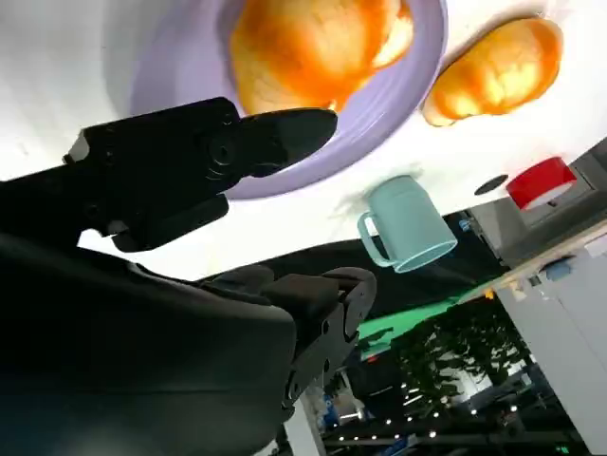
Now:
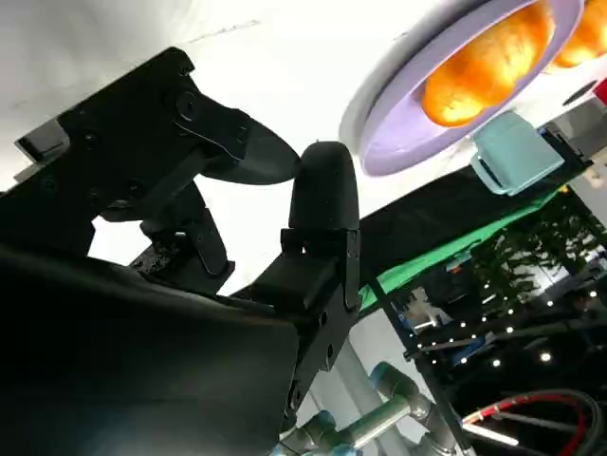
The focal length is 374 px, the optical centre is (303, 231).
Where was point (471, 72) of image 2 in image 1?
[269, 32]
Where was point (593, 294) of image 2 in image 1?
[513, 408]
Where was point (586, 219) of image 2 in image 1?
[511, 331]
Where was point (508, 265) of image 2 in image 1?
[436, 365]
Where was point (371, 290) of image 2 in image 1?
hidden
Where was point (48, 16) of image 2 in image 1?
out of view
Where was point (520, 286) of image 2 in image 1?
[443, 389]
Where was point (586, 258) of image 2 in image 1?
[509, 370]
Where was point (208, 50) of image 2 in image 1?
out of view
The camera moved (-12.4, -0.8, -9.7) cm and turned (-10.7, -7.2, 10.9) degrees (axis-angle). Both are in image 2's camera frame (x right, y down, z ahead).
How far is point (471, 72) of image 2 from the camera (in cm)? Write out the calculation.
Same point in image 1: (269, 32)
Lens distortion: small
Without the rotation = (269, 32) rotated by (10.7, 7.2, -10.9) degrees = (266, -58)
Shift in x = 266 − 471 = -205 px
Pixels from centre = 266 − 303 = -37 px
Depth = (focal length × move right − pixels from centre × move ahead) ÷ shift = (374 × (-12.4) − (-37) × (-9.7)) ÷ (-205) = (-4637.6 − 358.9) ÷ (-205) = -4996.5 ÷ (-205) = 24.4 cm
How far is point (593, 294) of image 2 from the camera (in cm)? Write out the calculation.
Same point in image 1: (513, 408)
Lens distortion: small
Without the rotation = (513, 408) rotated by (10.7, 7.2, -10.9) degrees = (589, 293)
Shift in x = 589 − 593 = -4 px, too small to triangulate
Estimated depth ≈ 416.8 cm
